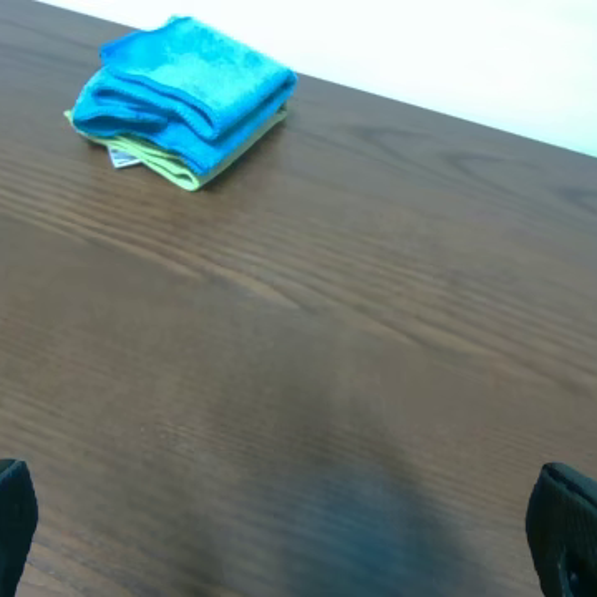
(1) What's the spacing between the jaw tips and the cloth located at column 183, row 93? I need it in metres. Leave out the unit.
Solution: 0.309
